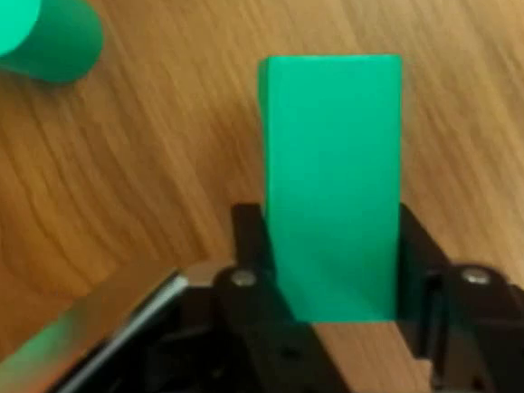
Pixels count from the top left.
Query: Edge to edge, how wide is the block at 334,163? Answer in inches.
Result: 1.2 inches
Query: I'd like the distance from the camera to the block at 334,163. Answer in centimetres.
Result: 15.5 centimetres
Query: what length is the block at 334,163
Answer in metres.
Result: 0.062 metres
